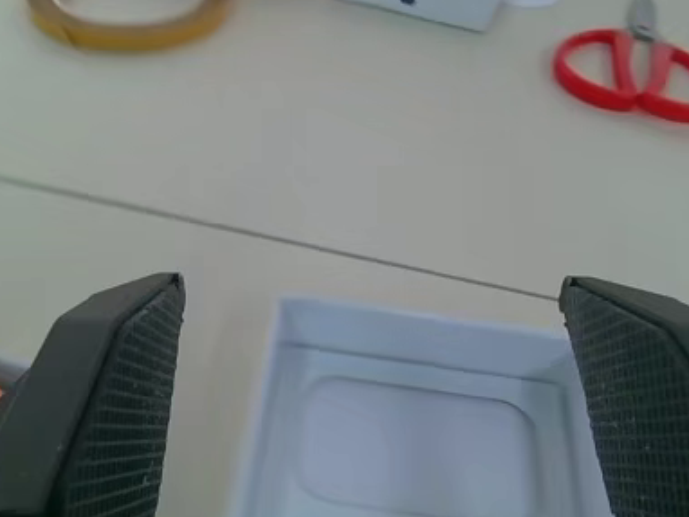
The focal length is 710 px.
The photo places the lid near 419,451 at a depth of 20.9 centimetres.
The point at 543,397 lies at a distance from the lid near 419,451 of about 4.4 centimetres.
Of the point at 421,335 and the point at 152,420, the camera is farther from the point at 421,335.
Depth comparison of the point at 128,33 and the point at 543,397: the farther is the point at 128,33.
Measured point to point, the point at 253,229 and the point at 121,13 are 18.0 centimetres apart.
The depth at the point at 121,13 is 37.3 centimetres.
